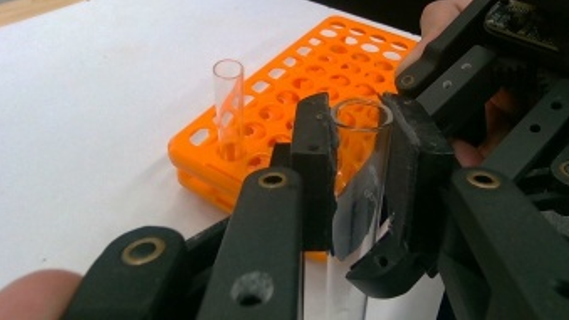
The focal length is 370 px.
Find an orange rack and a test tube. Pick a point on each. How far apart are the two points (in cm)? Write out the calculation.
Orange rack: pixel (339, 62), depth ≈ 32.1 cm
Test tube: pixel (229, 71), depth ≈ 17.9 cm
Gap across the image ≈ 6.8 cm
Depth gap = 32.1 − 17.9 = 14.2 cm
Total distance = √(gap across the image² + depth gap²) = √(6.8² + 14.2²) = 15.7 cm
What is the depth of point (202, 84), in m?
0.355
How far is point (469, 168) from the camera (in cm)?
7.5
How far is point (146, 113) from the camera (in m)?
0.316
